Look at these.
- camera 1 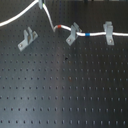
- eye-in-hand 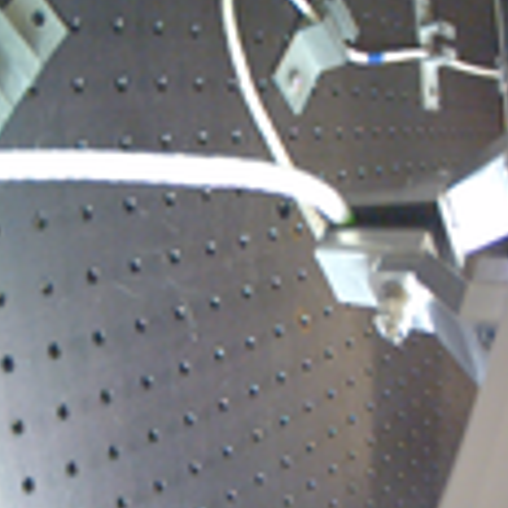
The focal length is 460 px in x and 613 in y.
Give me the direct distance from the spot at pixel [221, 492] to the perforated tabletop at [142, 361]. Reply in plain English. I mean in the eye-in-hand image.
They're about 91 mm apart.
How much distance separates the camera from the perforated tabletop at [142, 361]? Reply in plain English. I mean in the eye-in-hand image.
Estimated at 248 mm.
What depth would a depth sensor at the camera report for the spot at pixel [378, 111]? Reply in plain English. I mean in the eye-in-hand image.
Its depth is about 381 mm.
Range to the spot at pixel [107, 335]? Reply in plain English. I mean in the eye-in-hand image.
About 234 mm from the camera.
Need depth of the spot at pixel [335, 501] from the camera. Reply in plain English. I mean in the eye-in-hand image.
Looks like 362 mm.
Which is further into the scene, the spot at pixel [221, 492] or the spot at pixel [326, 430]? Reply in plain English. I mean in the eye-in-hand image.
Looks like the spot at pixel [326, 430].
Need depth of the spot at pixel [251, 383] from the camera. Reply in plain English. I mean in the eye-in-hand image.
Its depth is about 299 mm.
